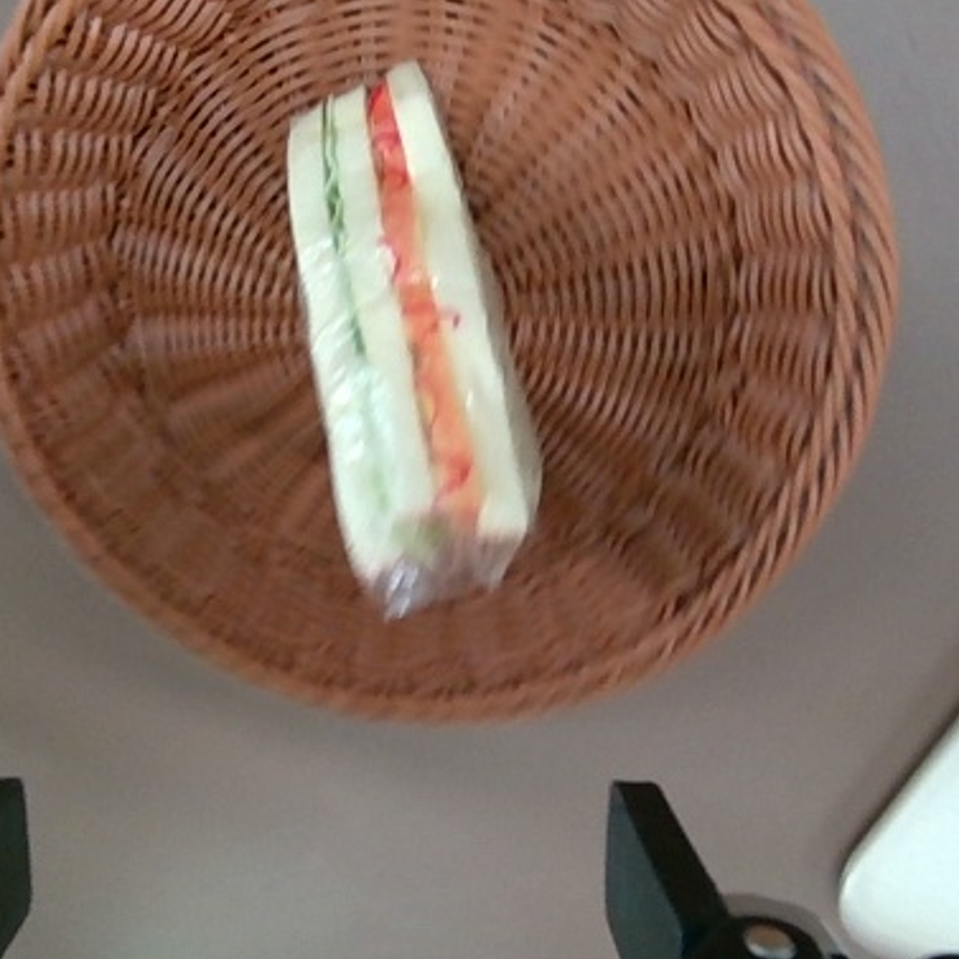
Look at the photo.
### How should I move, left or right, to get my gripper in line with the basket at [695, 161]? Answer in a sentence.
To line up with the basket at [695, 161], the gripper must shift right.

### From the fingertips, how far forward (along the gripper axis) is the basket at [695, 161]? No need to be exact. Answer in a sentence.
Depth-wise, along the approach, the basket at [695, 161] lies in front of the fingers by 174 mm.

